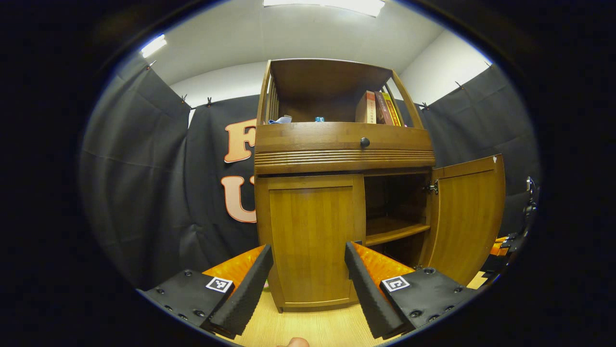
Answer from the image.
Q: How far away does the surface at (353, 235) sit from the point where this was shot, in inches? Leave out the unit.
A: 14.1
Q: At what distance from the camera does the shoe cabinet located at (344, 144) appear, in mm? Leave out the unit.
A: 395
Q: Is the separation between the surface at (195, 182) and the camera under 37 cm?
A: no
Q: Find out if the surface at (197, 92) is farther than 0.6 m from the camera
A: yes
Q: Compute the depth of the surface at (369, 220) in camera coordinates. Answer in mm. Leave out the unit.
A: 684
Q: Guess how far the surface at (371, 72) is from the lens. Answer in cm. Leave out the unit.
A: 55.3
